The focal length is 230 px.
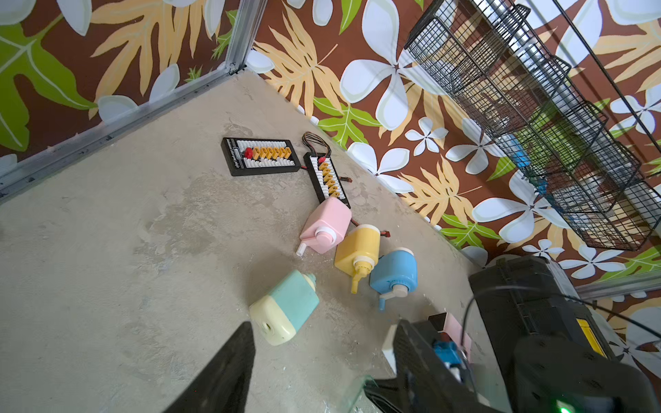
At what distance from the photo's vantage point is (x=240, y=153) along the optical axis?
0.41m

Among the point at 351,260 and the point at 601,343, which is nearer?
the point at 351,260

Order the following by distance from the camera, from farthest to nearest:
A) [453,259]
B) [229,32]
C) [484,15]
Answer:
[453,259] → [229,32] → [484,15]

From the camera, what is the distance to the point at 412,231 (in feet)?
2.10

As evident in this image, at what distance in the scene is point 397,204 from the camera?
0.66 metres

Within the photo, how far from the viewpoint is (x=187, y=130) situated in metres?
0.40

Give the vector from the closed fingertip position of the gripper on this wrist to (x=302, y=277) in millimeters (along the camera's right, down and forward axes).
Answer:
(-33, 40, 204)

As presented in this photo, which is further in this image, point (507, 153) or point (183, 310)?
point (507, 153)

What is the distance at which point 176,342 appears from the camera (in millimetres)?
262

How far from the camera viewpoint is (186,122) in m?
0.40

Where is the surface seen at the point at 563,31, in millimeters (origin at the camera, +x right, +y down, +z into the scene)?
(410, -280, 403)

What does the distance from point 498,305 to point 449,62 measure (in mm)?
564

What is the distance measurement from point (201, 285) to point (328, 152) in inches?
14.19

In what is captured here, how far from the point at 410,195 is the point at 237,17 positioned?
61.9 cm

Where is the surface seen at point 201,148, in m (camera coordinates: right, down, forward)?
(-0.215, -0.087, 0.395)

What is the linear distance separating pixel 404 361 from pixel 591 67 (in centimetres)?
62.9

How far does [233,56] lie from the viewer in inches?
22.70

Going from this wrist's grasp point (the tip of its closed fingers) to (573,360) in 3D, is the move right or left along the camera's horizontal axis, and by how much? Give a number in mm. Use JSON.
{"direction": "right", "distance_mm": 183}

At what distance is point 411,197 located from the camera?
0.72 metres

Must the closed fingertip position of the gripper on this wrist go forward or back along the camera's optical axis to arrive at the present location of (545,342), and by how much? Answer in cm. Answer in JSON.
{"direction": "forward", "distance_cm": 9.6}

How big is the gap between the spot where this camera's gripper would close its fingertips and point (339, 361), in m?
0.32

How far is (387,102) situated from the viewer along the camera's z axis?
56.9 cm

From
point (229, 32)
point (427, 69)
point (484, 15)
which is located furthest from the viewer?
point (229, 32)

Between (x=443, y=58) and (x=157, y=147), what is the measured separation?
536mm

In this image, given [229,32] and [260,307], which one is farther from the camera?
[229,32]

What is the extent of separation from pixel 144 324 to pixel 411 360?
29.8 cm

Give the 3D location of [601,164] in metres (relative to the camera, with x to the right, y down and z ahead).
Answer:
(0.586, -0.076, 0.494)
